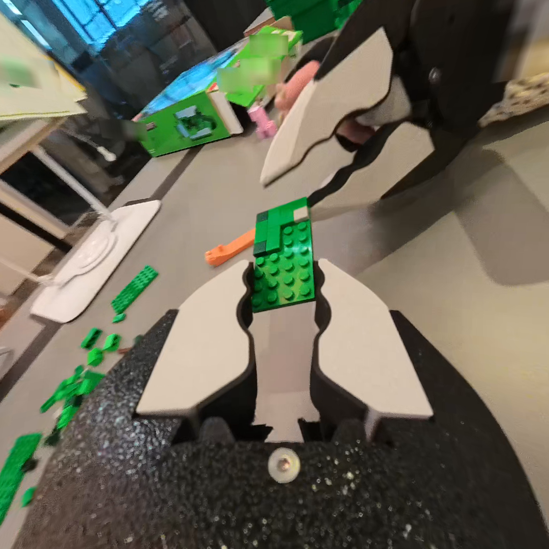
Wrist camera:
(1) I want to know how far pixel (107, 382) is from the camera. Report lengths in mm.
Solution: about 69 mm
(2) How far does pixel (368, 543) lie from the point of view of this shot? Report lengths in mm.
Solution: about 39 mm
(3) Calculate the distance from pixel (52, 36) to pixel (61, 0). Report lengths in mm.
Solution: about 450 mm
